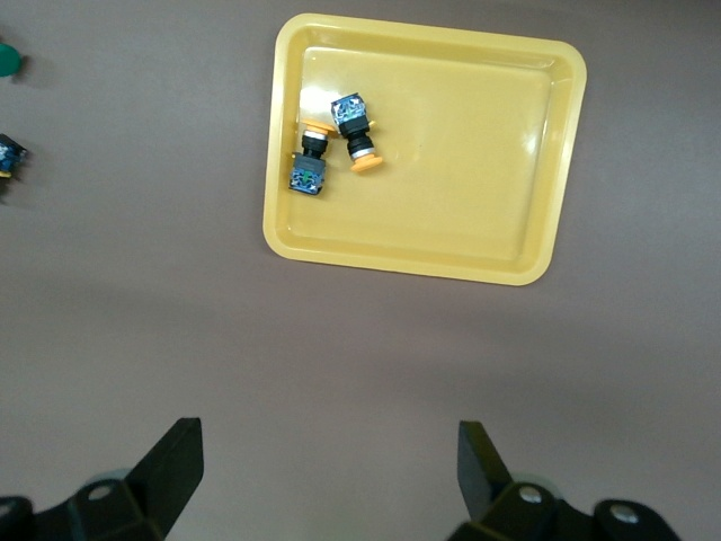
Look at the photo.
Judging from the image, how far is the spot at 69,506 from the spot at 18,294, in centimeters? Estimated: 59.3 cm.
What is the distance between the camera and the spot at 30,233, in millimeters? That's 543 mm.
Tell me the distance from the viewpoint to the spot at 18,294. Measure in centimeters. Maybe 55.9 cm.
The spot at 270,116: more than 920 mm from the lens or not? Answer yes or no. no
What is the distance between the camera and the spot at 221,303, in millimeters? 553 mm or so.
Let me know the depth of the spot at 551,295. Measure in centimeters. Roughly 53.4 cm from the viewpoint.
